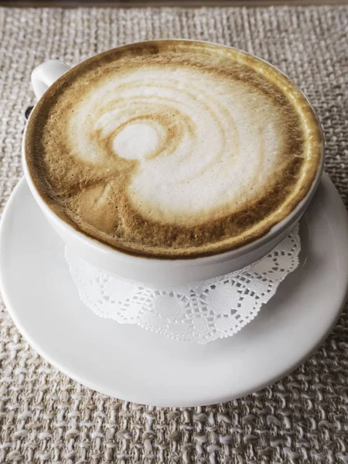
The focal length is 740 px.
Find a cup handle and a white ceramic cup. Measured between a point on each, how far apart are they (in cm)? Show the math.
Cup handle: pixel (47, 75), depth ~ 31.5 cm
White ceramic cup: pixel (145, 264), depth ~ 25.5 cm
Difference in the image plane ~ 8.9 cm
Depth difference = 31.5 - 25.5 = 6.0 cm
Straight-line distance = sqrt(difference in the image plane**2 + depth difference**2) = sqrt(8.9**2 + 6.0**2) = 10.7 cm
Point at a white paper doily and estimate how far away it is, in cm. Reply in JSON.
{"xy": [189, 302], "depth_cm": 30.1}
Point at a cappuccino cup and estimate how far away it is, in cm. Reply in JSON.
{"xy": [171, 158], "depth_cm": 28.0}
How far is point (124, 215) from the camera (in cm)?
26.7
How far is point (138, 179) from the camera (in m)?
0.27
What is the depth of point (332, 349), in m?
0.30
